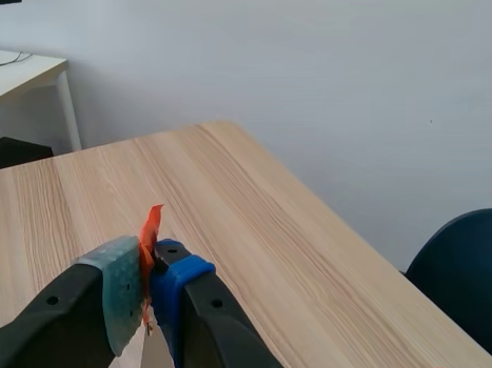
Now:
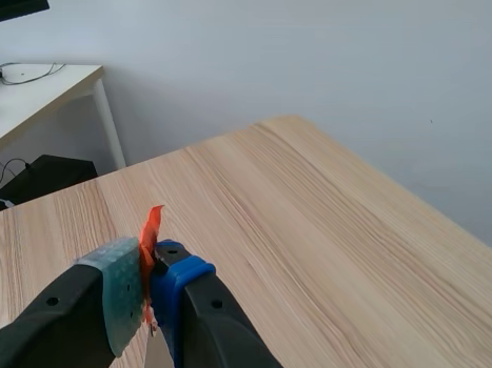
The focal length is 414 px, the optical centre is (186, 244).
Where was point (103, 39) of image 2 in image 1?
[70, 35]
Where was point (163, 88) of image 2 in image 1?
[122, 86]
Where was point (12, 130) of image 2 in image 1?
out of view
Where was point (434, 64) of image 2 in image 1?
[346, 91]
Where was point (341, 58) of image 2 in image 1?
[274, 77]
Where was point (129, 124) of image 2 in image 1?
[88, 116]
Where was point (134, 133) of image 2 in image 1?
[92, 124]
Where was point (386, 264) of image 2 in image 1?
[279, 241]
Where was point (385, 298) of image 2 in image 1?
[273, 264]
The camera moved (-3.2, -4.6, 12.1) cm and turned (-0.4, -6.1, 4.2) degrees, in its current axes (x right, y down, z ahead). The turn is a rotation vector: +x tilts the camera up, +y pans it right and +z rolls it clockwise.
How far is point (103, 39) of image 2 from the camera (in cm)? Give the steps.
In image 1: (70, 35)
Lens distortion: small
Without the rotation = (70, 35) rotated by (0.4, 6.1, -4.2) degrees = (101, 44)
Parallax in y = 44 − 39 = 5 px, too small to triangulate
Depth by eye ≈ 107.6 cm
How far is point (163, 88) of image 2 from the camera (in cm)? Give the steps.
In image 1: (122, 86)
Lens distortion: small
Without the rotation = (122, 86) rotated by (0.4, 6.1, -4.2) degrees = (155, 88)
Parallax in x = 155 − 163 = -8 px, too small to triangulate
Depth by eye ≈ 109.8 cm
